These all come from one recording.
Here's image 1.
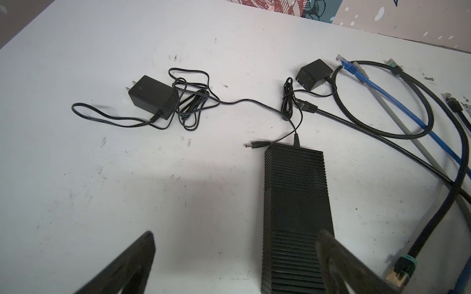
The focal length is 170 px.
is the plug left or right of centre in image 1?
left

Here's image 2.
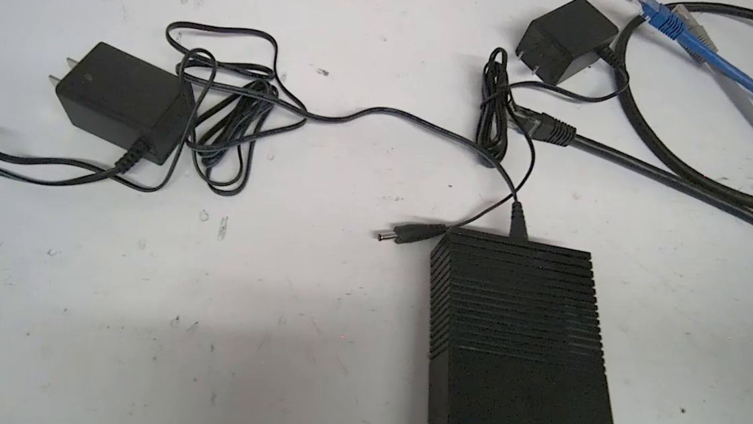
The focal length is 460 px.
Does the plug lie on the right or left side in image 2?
left

